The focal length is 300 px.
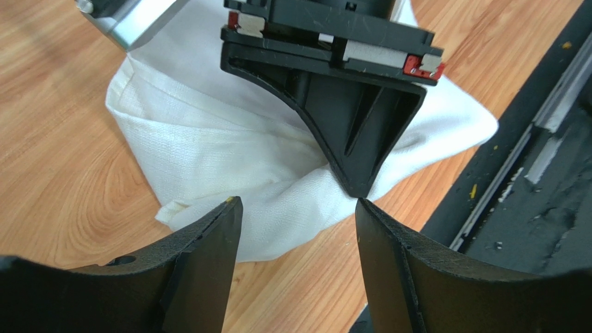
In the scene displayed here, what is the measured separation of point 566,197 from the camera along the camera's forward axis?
0.259 metres

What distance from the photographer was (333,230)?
0.699 feet

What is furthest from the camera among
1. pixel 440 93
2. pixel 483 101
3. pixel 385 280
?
pixel 483 101

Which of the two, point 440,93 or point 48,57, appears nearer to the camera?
point 48,57

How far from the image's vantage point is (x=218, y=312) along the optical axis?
0.109 meters

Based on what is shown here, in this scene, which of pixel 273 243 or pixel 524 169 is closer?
pixel 273 243

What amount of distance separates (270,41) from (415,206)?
0.168m

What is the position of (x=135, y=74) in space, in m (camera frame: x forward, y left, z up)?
(0.201, 0.111, 0.064)

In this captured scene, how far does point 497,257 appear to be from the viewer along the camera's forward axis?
236 mm

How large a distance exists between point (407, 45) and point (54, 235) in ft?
0.710

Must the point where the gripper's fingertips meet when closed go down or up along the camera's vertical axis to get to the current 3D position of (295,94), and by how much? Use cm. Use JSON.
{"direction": "up", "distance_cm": 5.5}

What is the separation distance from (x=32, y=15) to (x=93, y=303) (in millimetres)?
235

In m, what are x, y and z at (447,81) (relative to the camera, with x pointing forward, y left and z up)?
(0.249, -0.123, 0.074)

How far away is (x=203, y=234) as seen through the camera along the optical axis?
0.315ft

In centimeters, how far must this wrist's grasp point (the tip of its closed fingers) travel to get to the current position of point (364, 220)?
3.4

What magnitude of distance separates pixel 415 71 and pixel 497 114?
0.180 metres

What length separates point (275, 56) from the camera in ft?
0.417

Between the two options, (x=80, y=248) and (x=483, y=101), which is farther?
(x=483, y=101)

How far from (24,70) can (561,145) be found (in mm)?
420

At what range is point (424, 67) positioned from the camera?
0.130 metres

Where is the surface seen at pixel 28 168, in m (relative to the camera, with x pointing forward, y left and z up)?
(0.178, 0.163, 0.001)

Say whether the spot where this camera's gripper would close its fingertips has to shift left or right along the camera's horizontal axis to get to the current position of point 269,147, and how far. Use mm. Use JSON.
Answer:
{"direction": "left", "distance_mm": 21}

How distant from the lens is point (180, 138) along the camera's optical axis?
196 mm

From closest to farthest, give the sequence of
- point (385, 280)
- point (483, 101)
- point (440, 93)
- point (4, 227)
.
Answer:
1. point (385, 280)
2. point (4, 227)
3. point (440, 93)
4. point (483, 101)

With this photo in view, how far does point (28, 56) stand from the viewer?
0.188 metres

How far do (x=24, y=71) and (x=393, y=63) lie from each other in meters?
0.222

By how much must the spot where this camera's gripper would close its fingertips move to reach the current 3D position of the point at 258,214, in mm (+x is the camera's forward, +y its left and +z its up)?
(40, 26, -10)
